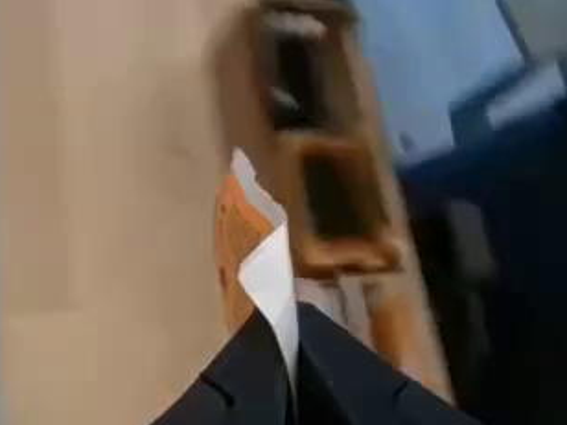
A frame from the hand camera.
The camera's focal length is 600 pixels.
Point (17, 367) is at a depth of 10.6 in.
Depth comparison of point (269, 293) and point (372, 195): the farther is point (372, 195).
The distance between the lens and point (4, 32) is 12.3 in.
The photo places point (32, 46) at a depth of 12.5 in.
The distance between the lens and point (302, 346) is 3.3 in.
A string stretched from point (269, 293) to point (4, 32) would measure 11.3 in.
